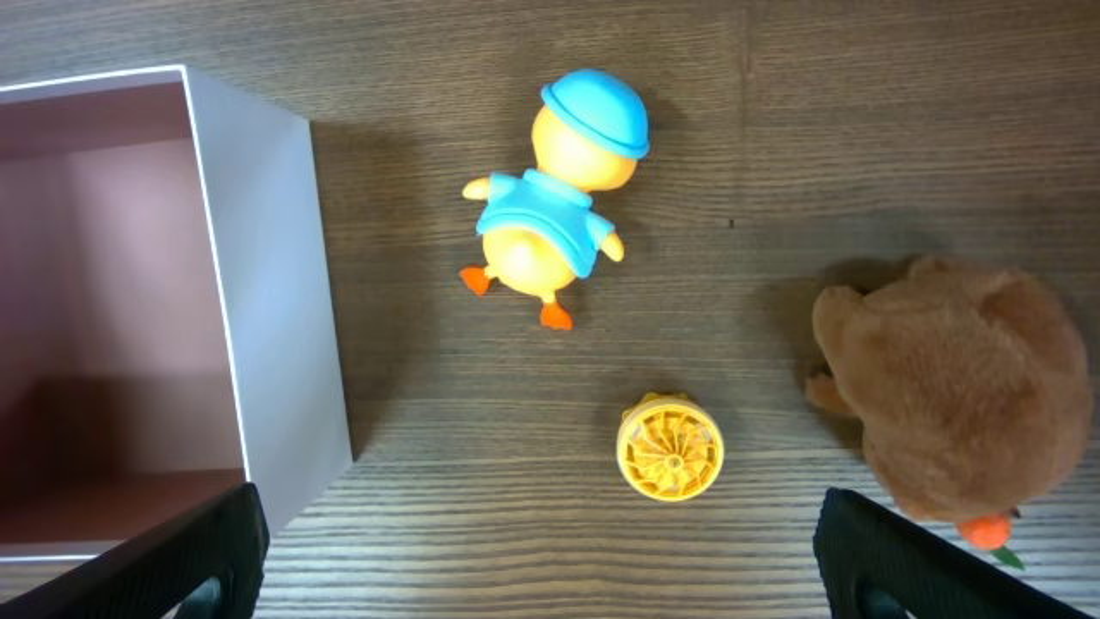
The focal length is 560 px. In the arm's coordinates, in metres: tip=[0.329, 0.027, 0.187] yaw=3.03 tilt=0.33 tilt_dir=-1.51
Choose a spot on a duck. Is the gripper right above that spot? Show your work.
Duck: at (543, 232)
Spot straight below the gripper: (569, 336)
Offset right in the picture ≈ -0.010 m
Offset up in the picture ≈ 0.052 m
Picture right, in the arm's axes = (cos(yaw), sin(yaw)) = (cos(3.03), sin(3.03)) = (-0.994, 0.111)
Picture up, in the arm's axes = (-sin(yaw), cos(yaw)) = (-0.111, -0.994)
Move = offset right × picture right + offset up × picture up = -0.010 × (-0.994, 0.111) + 0.052 × (-0.111, -0.994) = (0.004, -0.053) m
Target = tip + move = (0.329, 0.027) + (0.004, -0.053) = (0.333, -0.026) m
Length of the move = √(0.004² + (-0.053)²) = 0.053 m
Lined up (within 0.02 m)? 0.053 ≥ 0.02, so no
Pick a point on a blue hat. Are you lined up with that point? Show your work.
Blue hat: at (593, 102)
Spot straight below the gripper: (569, 336)
Offset right in the picture ≈ 0.010 m
Offset up in the picture ≈ 0.107 m
Picture right, in the arm's axes = (cos(yaw), sin(yaw)) = (cos(3.03), sin(3.03)) = (-0.994, 0.111)
Picture up, in the arm's axes = (-sin(yaw), cos(yaw)) = (-0.111, -0.994)
Move = offset right × picture right + offset up × picture up = 0.010 × (-0.994, 0.111) + 0.107 × (-0.111, -0.994) = (-0.022, -0.105) m
Target = tip + move = (0.329, 0.027) + (-0.022, -0.105) = (0.307, -0.078) m
Length of the move = √((-0.022)² + (-0.105)²) = 0.107 m
Lined up (within 0.02 m)? 0.107 ≥ 0.02, so no
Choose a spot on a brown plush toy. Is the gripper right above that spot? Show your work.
Brown plush toy: at (953, 349)
Spot straight below the gripper: (569, 336)
Offset right in the picture ≈ 0.143 m
Offset up in the picture ≈ 0.010 m, ignoring height (the point only appears below the landing spot because of the viewpoint)
Picture right, in the arm's axes = (cos(yaw), sin(yaw)) = (cos(3.03), sin(3.03)) = (-0.994, 0.111)
Picture up, in the arm's axes = (-sin(yaw), cos(yaw)) = (-0.111, -0.994)
Move = offset right × picture right + offset up × picture up = 0.143 × (-0.994, 0.111) + 0.010 × (-0.111, -0.994) = (-0.143, 0.006) m
Target = tip + move = (0.329, 0.027) + (-0.143, 0.006) = (0.186, 0.033) m
Length of the move = √((-0.143)² + 0.006²) = 0.143 m
Lined up (within 0.02 m)? 0.143 ≥ 0.02, so no
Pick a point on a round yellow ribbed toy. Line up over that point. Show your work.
Round yellow ribbed toy: at (671, 439)
Spot straight below the gripper: (569, 336)
Offset right in the picture ≈ 0.050 m
Offset up in the picture ≈ -0.045 m
Picture right, in the arm's axes = (cos(yaw), sin(yaw)) = (cos(3.03), sin(3.03)) = (-0.994, 0.111)
Picture up, in the arm's axes = (-sin(yaw), cos(yaw)) = (-0.111, -0.994)
Move = offset right × picture right + offset up × picture up = 0.050 × (-0.994, 0.111) + (-0.045) × (-0.111, -0.994) = (-0.045, 0.050) m
Target = tip + move = (0.329, 0.027) + (-0.045, 0.050) = (0.284, 0.077) m
Length of the move = √((-0.045)² + 0.050²) = 0.067 m
Lined up already (within 0.02 m)? 0.067 ≥ 0.02, so no
